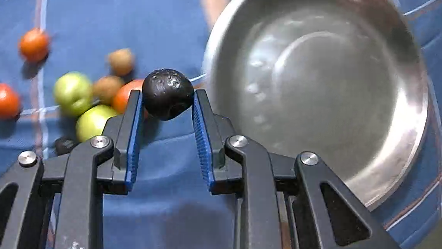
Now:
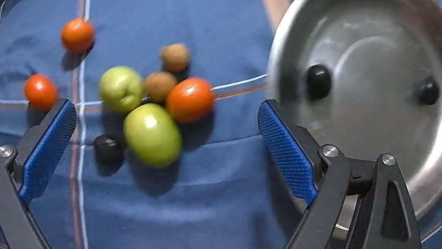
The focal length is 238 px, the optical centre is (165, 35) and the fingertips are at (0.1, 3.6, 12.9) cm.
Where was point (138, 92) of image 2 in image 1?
[88, 96]
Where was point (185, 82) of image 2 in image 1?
[129, 84]
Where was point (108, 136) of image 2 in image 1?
[67, 137]
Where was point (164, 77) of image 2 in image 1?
[112, 81]
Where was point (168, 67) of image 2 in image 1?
[116, 71]
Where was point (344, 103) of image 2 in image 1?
[289, 96]
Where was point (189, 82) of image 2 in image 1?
[132, 84]
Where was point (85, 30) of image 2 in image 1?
[41, 40]
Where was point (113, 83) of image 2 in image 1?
[65, 88]
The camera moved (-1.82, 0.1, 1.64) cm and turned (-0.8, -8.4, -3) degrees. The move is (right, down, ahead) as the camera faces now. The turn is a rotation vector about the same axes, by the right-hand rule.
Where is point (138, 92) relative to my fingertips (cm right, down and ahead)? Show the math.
Match in image 1: (88, 96)
Lens distortion: too large to triangulate
Estimated depth ≈ 18.2 cm
Right of the camera ≈ -2.2 cm
Down from the camera ≈ 4.5 cm
Offset = (right, down, depth) - fingertips = (-2.2, 4.5, 18.2) - (0.1, 3.6, 12.9) = (-2.3, 0.9, 5.3) cm
Between the fingers? no
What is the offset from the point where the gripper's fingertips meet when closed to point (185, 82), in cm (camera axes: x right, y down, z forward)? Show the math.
Match in image 1: (129, 84)
Lens distortion: too large to triangulate
Estimated depth ≈ 17.7 cm
Right of the camera = (x - centre x) * depth / focal length = (185 - 165) * 17.7 / 238 = 1.5 cm
Down from the camera = (y - centre y) * depth / focal length = (82 - 35) * 17.7 / 238 = 3.5 cm
Offset = (right, down, depth) - fingertips = (1.5, 3.5, 17.7) - (0.1, 3.6, 12.9) = (1.4, -0.1, 4.8) cm
Between the fingers? no
